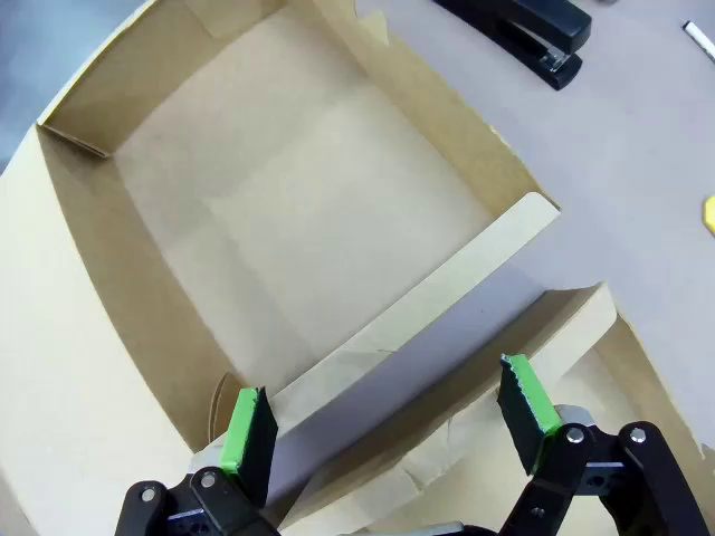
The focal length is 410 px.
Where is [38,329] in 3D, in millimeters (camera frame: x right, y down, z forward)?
(-175, 31, 172)

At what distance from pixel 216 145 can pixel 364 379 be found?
7.18 inches

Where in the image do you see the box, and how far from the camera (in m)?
(84, 257), 0.176 m

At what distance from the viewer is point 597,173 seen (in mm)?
224

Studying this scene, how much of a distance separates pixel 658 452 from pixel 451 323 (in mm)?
159

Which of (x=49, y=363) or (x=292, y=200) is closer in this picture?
(x=49, y=363)

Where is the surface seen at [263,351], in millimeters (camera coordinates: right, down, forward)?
(-59, 48, 245)

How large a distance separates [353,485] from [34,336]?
0.610 ft

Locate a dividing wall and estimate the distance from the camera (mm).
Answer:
(436, 295), 146 mm

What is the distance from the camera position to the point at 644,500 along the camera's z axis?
0.220 ft

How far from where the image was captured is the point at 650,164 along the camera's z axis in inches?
8.59

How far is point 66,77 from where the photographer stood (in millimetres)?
290

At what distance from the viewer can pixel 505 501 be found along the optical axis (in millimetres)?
220

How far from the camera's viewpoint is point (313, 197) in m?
0.246

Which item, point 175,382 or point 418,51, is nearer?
point 175,382

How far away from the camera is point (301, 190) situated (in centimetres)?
24.7

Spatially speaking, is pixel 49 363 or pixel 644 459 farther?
pixel 49 363

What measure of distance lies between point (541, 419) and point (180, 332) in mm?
196

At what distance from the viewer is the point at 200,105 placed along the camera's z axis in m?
0.260
